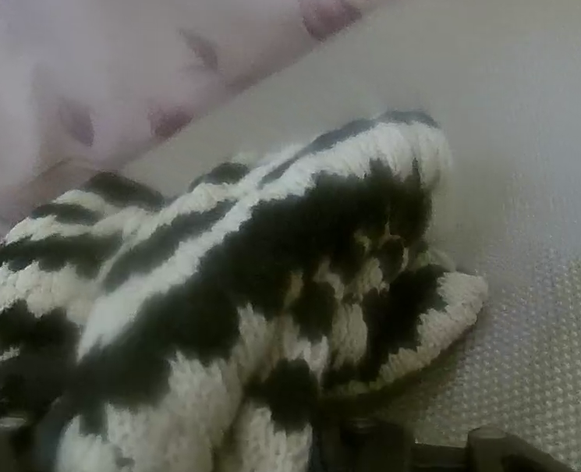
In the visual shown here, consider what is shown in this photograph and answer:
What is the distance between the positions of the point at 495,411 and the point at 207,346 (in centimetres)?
9.7

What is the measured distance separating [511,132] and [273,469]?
0.20 metres

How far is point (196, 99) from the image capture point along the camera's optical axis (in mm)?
706

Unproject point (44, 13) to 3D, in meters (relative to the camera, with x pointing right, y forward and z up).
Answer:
(-0.305, 0.665, 0.290)

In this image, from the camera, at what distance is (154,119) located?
749 mm

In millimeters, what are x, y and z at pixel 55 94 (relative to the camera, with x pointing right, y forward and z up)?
(-322, 755, 202)

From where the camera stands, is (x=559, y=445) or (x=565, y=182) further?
(x=565, y=182)

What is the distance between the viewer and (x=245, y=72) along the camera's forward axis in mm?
648

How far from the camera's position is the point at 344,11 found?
58.7cm

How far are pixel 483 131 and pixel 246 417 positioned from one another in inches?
8.23

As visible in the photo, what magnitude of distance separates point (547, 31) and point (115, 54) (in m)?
0.56

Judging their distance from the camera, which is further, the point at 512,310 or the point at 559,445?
the point at 512,310

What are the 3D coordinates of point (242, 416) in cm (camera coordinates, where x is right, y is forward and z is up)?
(-0.7, 8.8, -2.8)

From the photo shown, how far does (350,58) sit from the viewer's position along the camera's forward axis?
0.50m

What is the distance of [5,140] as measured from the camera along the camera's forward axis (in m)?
0.78

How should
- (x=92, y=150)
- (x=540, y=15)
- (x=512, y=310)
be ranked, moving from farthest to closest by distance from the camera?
(x=92, y=150) > (x=540, y=15) > (x=512, y=310)

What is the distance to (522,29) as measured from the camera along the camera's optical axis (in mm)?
305

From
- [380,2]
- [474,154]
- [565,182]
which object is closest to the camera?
[565,182]

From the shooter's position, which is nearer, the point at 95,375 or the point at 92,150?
the point at 95,375

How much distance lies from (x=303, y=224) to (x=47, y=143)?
79.4cm

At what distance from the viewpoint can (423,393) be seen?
160 mm

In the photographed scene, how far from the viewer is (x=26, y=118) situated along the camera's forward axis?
770 millimetres

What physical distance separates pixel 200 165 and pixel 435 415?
0.44 meters
